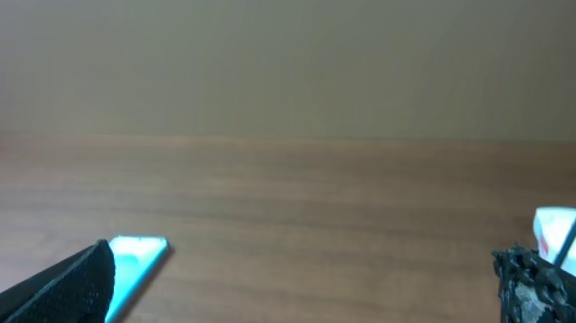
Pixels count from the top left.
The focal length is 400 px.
the slim turquoise-screened phone at (140, 251) left-right offset from the jaws - Left by 17.4 cm
approach-axis distance from the gripper tips to the slim turquoise-screened phone at (140, 251) - 24.4 cm
